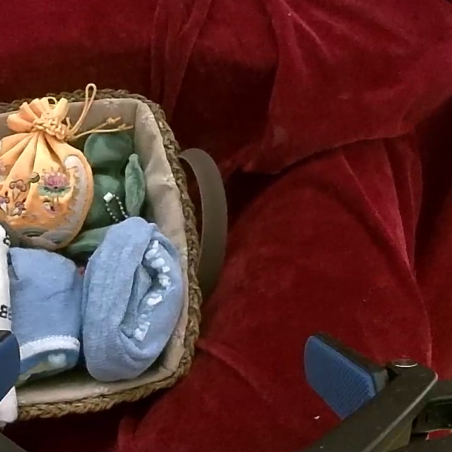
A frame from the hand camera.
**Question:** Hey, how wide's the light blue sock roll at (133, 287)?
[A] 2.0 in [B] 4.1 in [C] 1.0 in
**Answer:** A

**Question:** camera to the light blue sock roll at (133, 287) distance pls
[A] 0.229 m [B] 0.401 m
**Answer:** A

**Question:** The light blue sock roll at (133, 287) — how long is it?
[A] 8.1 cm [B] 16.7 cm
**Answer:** A

